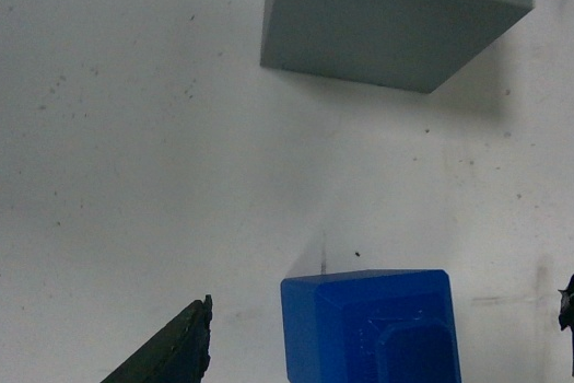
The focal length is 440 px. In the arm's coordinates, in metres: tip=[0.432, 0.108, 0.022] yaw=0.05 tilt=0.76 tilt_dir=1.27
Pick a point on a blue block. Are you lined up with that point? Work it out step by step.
Blue block: pixel (372, 352)
Spot straight below the gripper: (331, 298)
Error right in the image ~ 0.010 m
Error up in the image ~ -0.015 m
Image right, in the arm's axes = (cos(yaw), sin(yaw)) = (cos(0.05), sin(0.05)) = (0.999, 0.050)
Image up, in the arm's axes = (-sin(yaw), cos(yaw)) = (-0.050, 0.999)
Move = error right * image right + error up * image up = 0.010 * (0.999, 0.050) + (-0.015) * (-0.050, 0.999) = (0.011, -0.014) m
Target = tip + move = (0.432, 0.108) + (0.011, -0.014) = (0.443, 0.094) m
Distance to move = sqrt(0.011**2 + (-0.014)**2) = 0.018 m
Lined up (within 0.02 m)? 0.018 < 0.02, so yes
